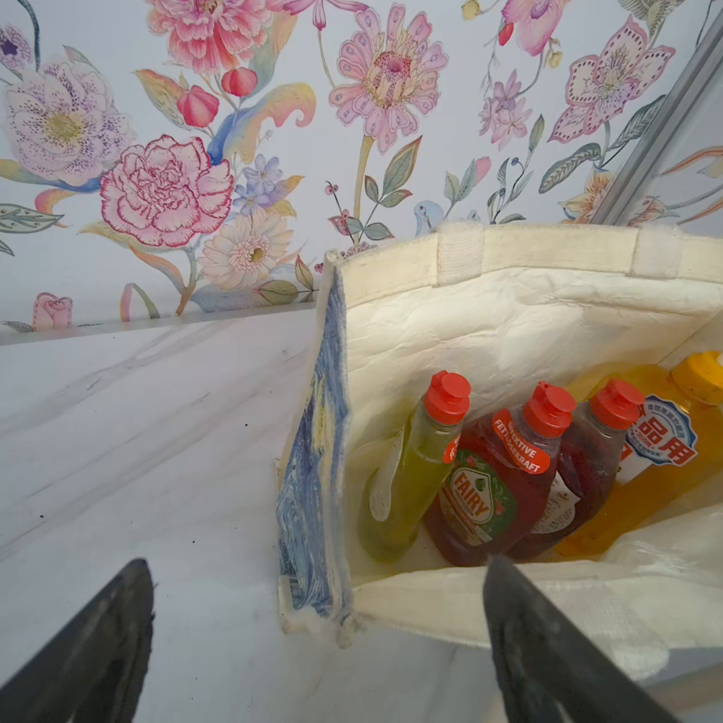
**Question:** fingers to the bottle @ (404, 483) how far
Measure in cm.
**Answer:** 23 cm.

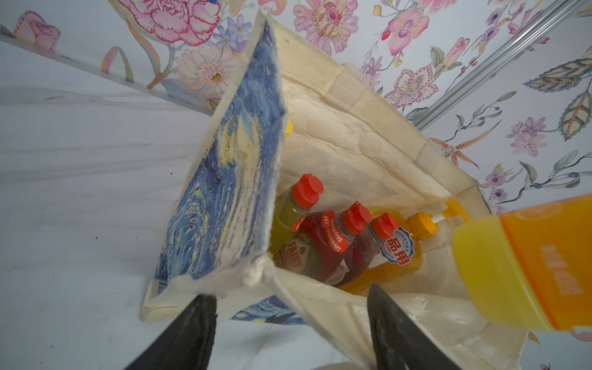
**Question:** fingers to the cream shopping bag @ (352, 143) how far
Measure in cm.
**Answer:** 18 cm.

